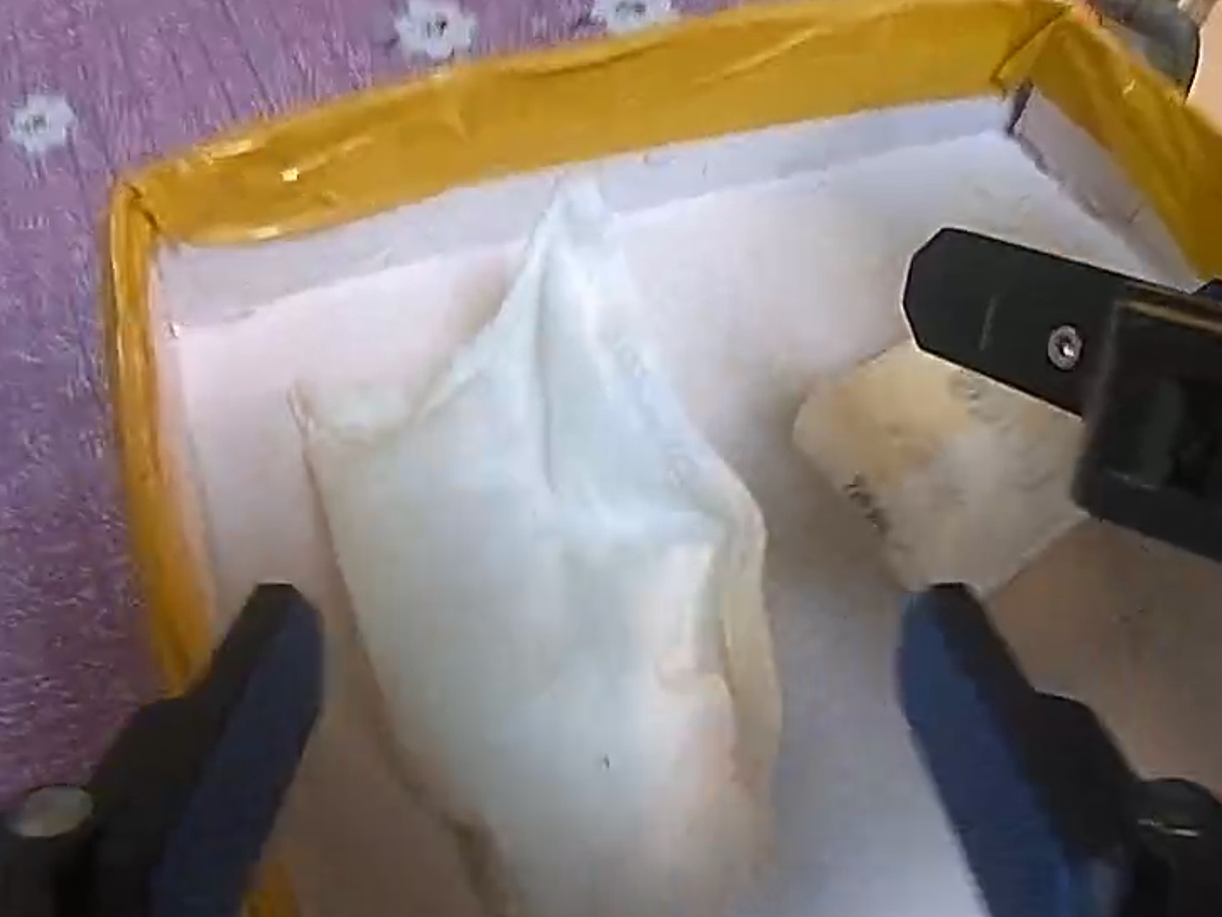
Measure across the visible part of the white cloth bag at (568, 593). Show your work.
True size ≈ 6.4 cm
Edges: (381, 690), (753, 499)
Apparent size = √((753 - 381)² + (690 - 499)²) = 418 px
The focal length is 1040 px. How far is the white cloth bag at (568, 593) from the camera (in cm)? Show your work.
Distance = focal length × true size / apparent size = 1040 × 6.4 / 418 = 15.9 cm
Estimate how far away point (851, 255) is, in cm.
22.6
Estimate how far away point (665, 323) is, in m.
0.208
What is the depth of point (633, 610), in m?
0.144
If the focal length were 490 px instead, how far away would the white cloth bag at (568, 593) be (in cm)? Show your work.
Distance = focal length × true size / apparent size = 490 × 6.4 / 418 = 7.5 cm
